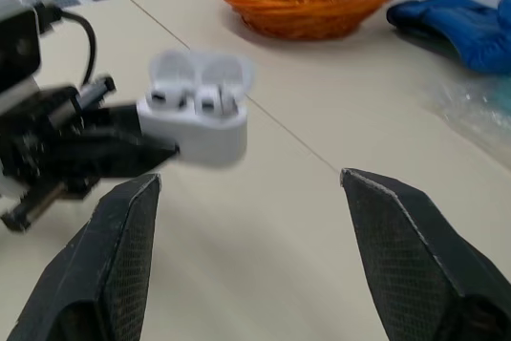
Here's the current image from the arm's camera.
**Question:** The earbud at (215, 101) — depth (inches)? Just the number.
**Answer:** 6.6

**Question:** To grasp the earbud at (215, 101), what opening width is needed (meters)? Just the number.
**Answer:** 0.019

